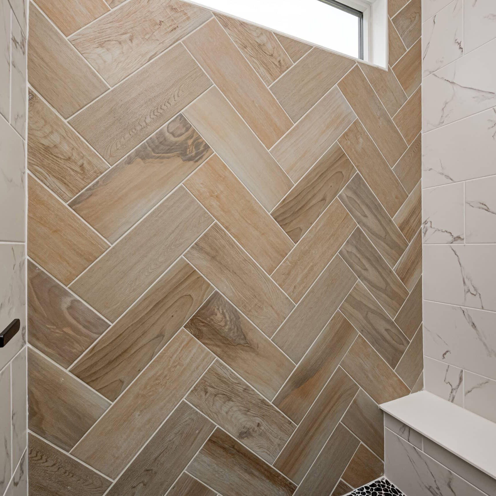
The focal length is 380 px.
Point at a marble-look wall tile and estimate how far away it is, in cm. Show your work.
Location: (19, 406)
Edge pixels: (14, 466), (21, 350)
Apparent size = √((21 − 14)² + (466 − 350)²) = 116 px
Real size ≈ 29.8 cm
Distance = focal length × real size ÷ apparent size = 380 × 29.8 ÷ 116 = 97.6 cm
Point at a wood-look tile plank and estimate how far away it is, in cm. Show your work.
Location: (144, 406)
Edge pixels: (90, 465), (199, 343)
Apparent size = √((199 − 90)² + (465 − 343)²) = 164 px
Real size ≈ 50.4 cm
Distance = focal length × real size ÷ apparent size = 380 × 50.4 ÷ 164 = 116.8 cm
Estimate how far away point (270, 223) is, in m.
1.366
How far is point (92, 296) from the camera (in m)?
1.104
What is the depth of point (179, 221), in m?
1.223
